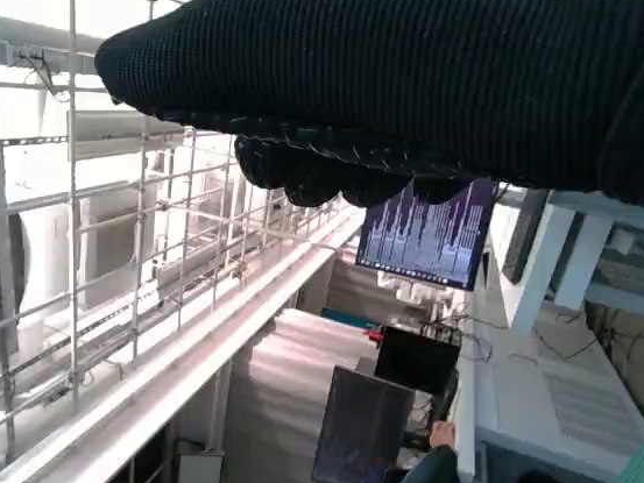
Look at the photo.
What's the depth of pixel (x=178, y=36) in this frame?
7.0 centimetres

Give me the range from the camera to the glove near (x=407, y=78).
5.9 centimetres

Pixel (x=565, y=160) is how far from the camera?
5.5 centimetres

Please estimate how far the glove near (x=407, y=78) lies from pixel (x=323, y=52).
1.2 centimetres

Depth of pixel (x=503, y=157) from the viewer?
5.8 centimetres

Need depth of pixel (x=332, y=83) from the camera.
6.2 centimetres

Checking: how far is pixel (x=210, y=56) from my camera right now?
6.8 centimetres

